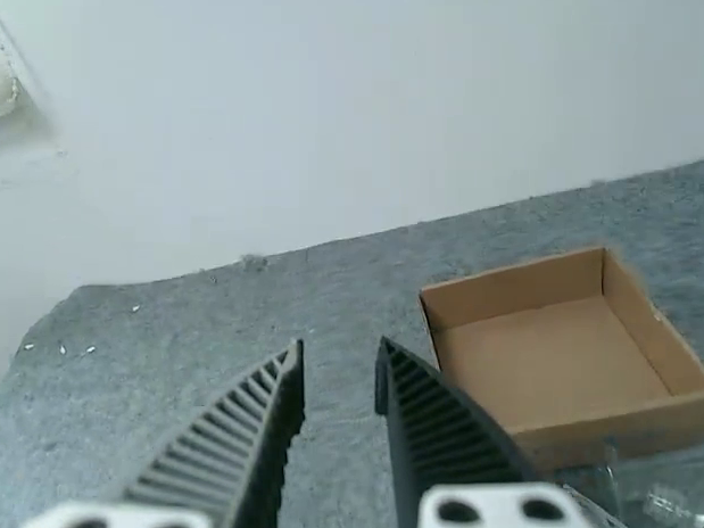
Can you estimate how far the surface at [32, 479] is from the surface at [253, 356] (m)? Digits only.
0.240

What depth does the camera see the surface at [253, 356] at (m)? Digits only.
0.539

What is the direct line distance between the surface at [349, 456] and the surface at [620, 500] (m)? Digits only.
0.191

